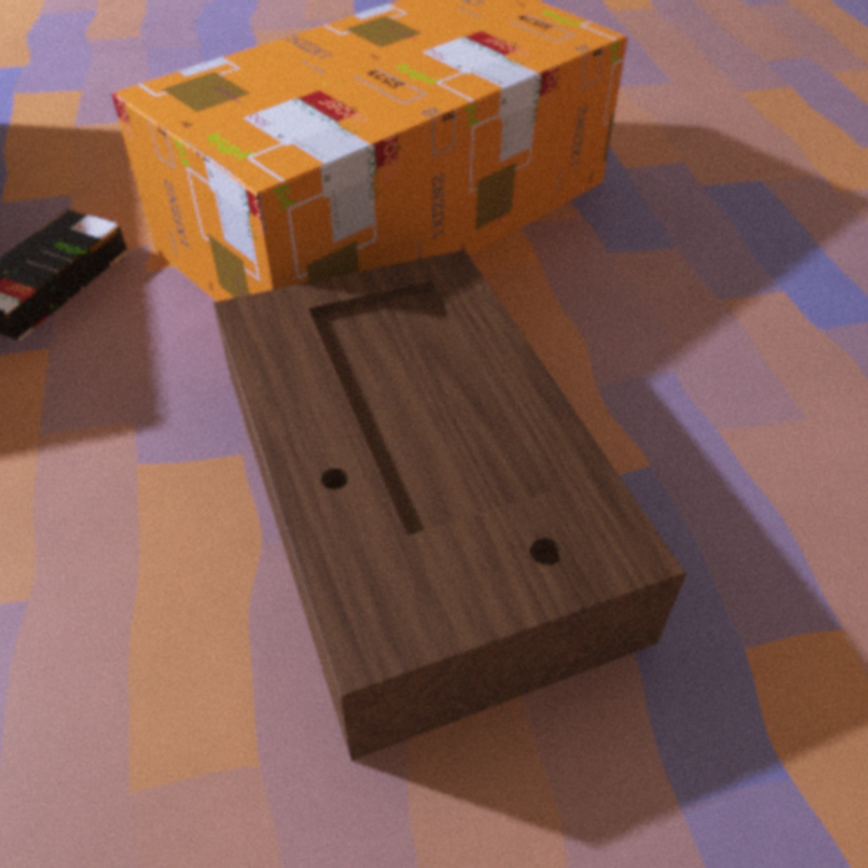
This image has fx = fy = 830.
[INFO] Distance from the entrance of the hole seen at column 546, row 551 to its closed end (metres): 0.005 m
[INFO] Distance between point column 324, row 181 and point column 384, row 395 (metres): 0.082 m
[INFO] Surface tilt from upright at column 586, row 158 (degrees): 0 deg
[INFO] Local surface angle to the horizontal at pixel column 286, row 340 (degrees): 0 deg
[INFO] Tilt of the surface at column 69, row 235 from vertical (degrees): 90 deg
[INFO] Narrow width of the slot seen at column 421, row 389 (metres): 0.045 m
